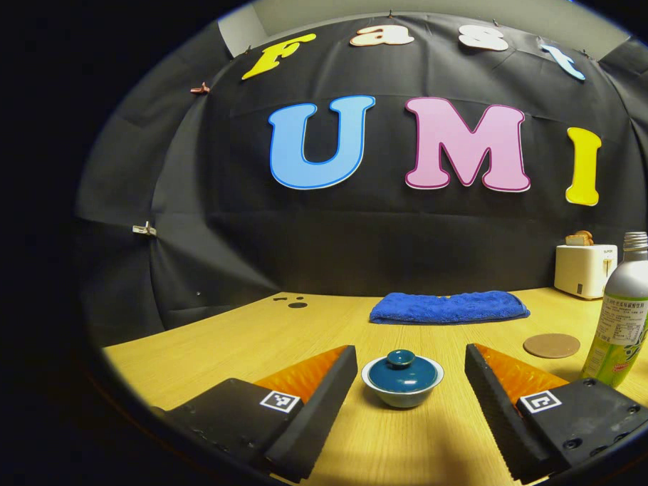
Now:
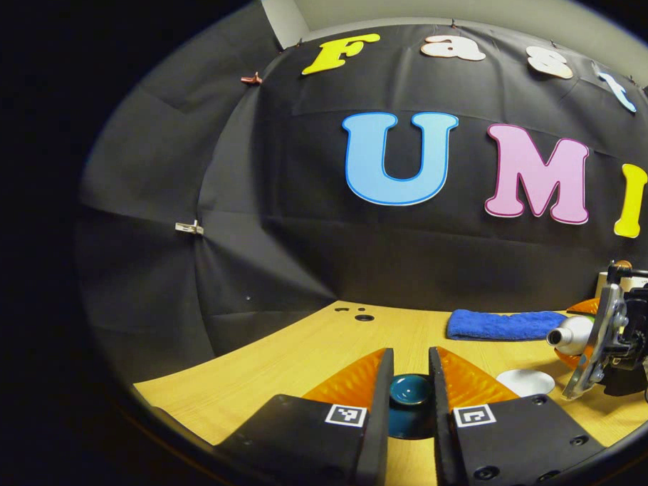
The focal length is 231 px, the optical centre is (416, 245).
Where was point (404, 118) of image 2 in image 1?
[323, 105]
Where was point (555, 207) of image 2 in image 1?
[487, 175]
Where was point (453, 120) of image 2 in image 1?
[370, 100]
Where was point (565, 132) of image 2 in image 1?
[495, 100]
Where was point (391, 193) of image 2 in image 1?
[310, 177]
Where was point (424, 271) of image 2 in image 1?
[353, 253]
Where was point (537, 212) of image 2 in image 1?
[467, 181]
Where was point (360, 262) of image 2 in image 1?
[292, 250]
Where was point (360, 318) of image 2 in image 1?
[293, 305]
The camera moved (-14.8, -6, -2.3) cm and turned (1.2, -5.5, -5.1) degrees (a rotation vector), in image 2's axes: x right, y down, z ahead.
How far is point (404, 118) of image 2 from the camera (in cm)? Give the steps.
Same point in image 1: (323, 105)
Lens distortion: too large to triangulate
Depth ≈ 59.9 cm
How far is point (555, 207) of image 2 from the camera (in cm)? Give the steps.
Same point in image 1: (487, 175)
Lens distortion: too large to triangulate
Depth ≈ 61.9 cm
